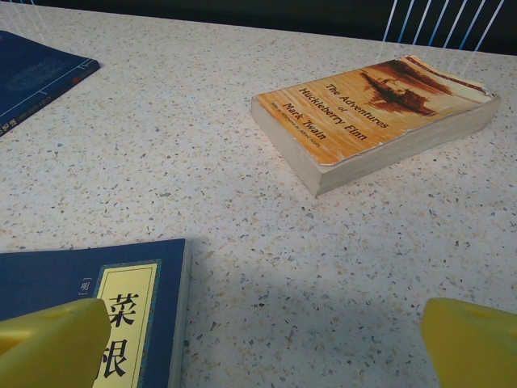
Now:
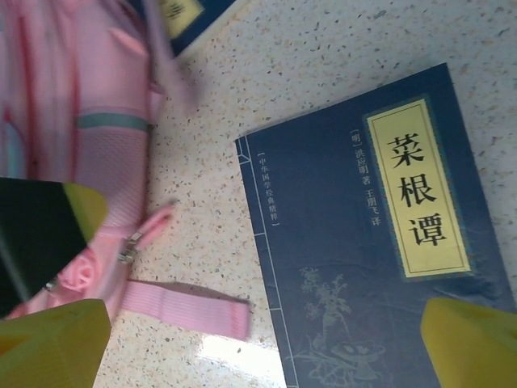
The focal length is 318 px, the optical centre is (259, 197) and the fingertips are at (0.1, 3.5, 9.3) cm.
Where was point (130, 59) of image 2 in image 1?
out of view
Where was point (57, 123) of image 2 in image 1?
out of view
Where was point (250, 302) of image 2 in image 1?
out of view
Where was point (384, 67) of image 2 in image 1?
[150, 234]
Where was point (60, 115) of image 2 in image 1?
out of view
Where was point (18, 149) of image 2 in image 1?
out of view
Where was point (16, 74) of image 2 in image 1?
out of view
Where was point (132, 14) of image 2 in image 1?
out of view
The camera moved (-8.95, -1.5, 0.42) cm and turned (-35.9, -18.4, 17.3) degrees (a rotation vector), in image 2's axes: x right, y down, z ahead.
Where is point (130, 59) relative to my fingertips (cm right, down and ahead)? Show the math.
In image 1: out of view, so can't triangulate
Estimated depth: about 22.7 cm
Right of the camera: about -9.4 cm
Down from the camera: about -10.0 cm
From the fingertips = (right, down, depth) - fingertips = (-9.4, -10.0, 22.7) - (0.1, 3.5, 9.3) = (-9.5, -13.5, 13.4) cm
Is that point where the fingertips would close? no
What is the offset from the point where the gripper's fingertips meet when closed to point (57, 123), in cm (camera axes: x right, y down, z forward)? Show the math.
In image 1: out of view, so can't triangulate
Estimated depth: about 23.7 cm
Right of the camera: about -15.3 cm
Down from the camera: about -5.6 cm
From the fingertips = (right, down, depth) - fingertips = (-15.3, -5.6, 23.7) - (0.1, 3.5, 9.3) = (-15.4, -9.1, 14.4) cm
Is that point where the fingertips would close? no
